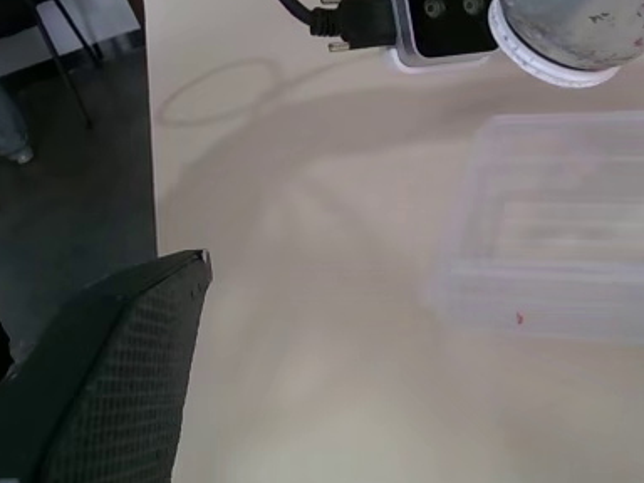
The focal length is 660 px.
<question>Does the spot at pixel (539, 337) sit beyond the 10 centimetres mark from the camera?</question>
<answer>Yes</answer>
<question>the depth at the spot at pixel (351, 37) (cm)? No need to be exact.</question>
<answer>Looks like 27 centimetres.</answer>
<question>What's the additional depth of the spot at pixel (405, 5) compared with the spot at pixel (54, 337) (cm)? No need to be exact.</question>
<answer>Estimated 20 centimetres.</answer>
<question>If I drew a straight line from the spot at pixel (351, 37) to the spot at pixel (569, 20), how long would it be (cm)? No need to be exact.</question>
<answer>Estimated: 11 centimetres.</answer>
<question>Order the spot at pixel (569, 20) and the spot at pixel (361, 215) by distance to the camera: which is closest?</question>
<answer>Should be the spot at pixel (569, 20).</answer>
